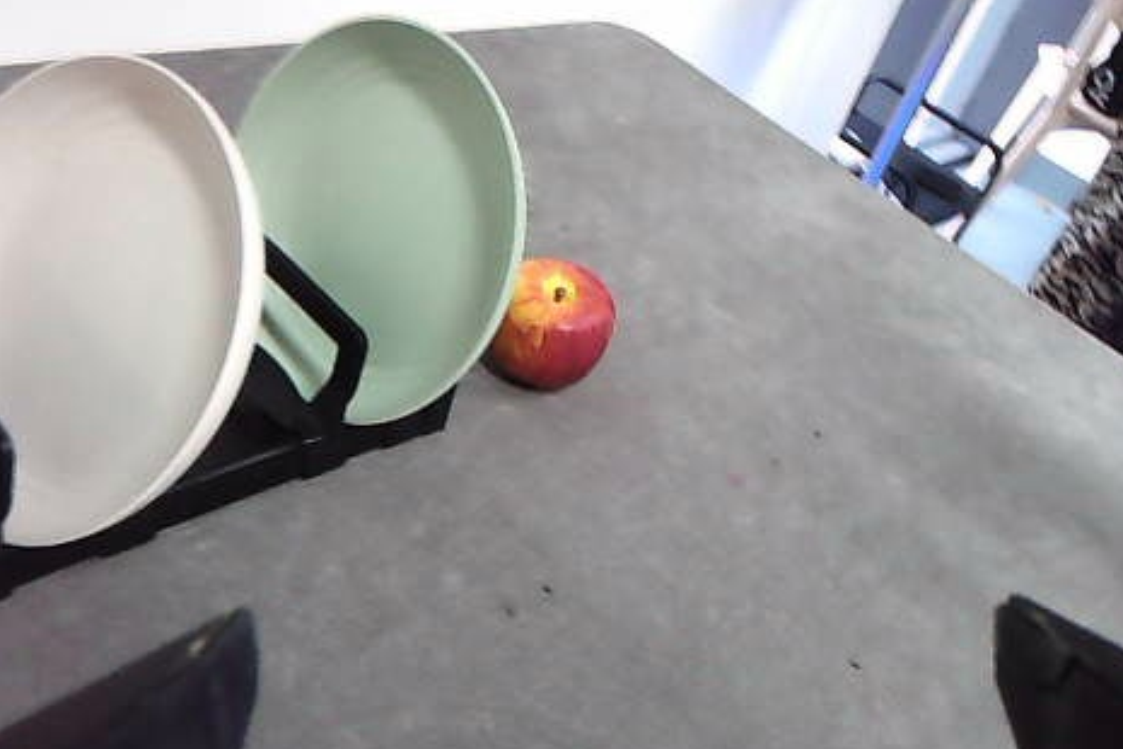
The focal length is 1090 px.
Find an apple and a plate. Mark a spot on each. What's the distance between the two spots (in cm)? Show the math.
Apple: at (559, 320), depth ~ 61.5 cm
Plate: at (377, 136), depth ~ 56.3 cm
Difference across the image ~ 12.6 cm
Depth difference = 61.5 - 56.3 = 5.2 cm
Straight-line distance = sqrt(difference across the image**2 + depth difference**2) = sqrt(12.6**2 + 5.2**2) = 13.6 cm
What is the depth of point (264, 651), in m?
0.460
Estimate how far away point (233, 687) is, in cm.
12.2
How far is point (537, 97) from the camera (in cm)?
94.5
